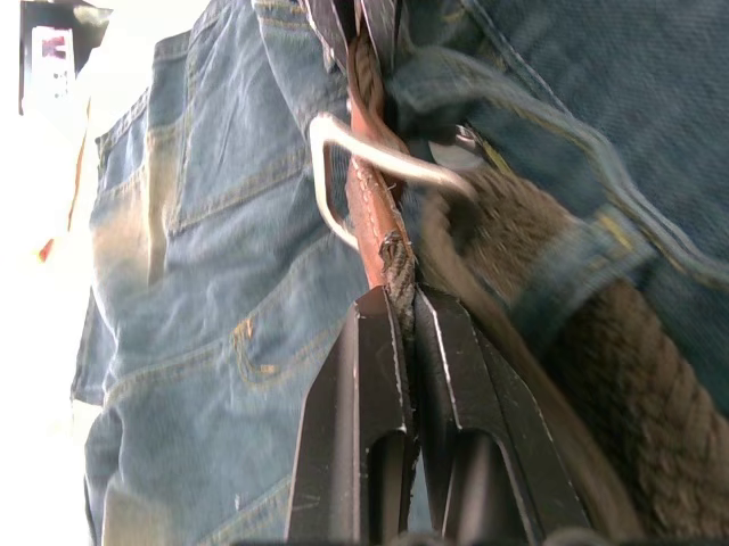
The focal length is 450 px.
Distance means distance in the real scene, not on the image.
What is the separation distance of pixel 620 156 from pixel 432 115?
0.166 ft

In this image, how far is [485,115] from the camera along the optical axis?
0.123m

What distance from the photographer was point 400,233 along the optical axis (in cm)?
9.1

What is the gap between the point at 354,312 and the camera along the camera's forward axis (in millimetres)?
77

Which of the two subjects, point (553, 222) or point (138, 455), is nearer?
point (553, 222)

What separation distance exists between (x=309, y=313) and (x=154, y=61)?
0.296 m

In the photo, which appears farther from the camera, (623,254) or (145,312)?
(145,312)

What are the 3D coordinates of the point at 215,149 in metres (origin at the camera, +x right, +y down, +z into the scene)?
(-0.088, -0.073, 0.268)

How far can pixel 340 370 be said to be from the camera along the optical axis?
69 mm

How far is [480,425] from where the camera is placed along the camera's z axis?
0.197 feet

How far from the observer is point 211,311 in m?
0.229

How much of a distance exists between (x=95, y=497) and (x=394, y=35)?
0.259 m

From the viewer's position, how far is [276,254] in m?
0.204

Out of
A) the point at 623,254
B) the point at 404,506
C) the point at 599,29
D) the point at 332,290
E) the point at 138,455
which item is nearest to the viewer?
the point at 404,506

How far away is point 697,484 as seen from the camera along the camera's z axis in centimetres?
7.2

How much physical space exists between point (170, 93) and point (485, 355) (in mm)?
346

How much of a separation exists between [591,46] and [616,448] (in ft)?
0.313

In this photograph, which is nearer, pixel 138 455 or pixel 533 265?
pixel 533 265

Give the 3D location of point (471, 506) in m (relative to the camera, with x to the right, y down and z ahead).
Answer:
(0.015, 0.033, 0.063)

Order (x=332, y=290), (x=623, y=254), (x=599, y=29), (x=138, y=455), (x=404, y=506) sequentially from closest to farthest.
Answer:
(x=404, y=506), (x=623, y=254), (x=599, y=29), (x=332, y=290), (x=138, y=455)

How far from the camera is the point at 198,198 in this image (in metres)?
0.267

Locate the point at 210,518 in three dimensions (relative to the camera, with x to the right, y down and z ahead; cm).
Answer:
(-6.9, 11.1, 20.1)

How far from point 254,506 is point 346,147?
155 mm
